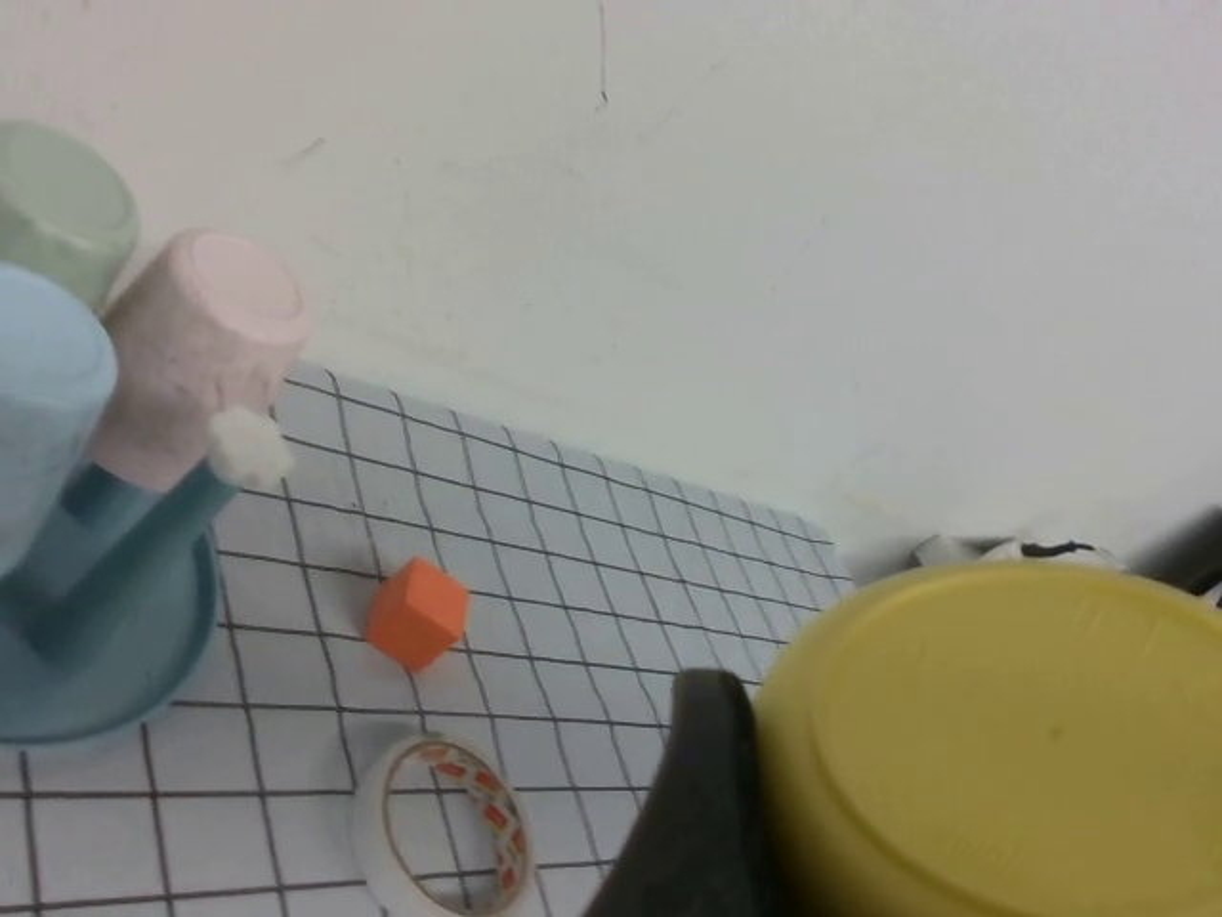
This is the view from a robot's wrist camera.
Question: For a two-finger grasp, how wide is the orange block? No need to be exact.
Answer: 46 millimetres

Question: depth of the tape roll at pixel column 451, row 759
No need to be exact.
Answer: 555 millimetres

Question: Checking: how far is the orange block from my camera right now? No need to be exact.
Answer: 563 millimetres

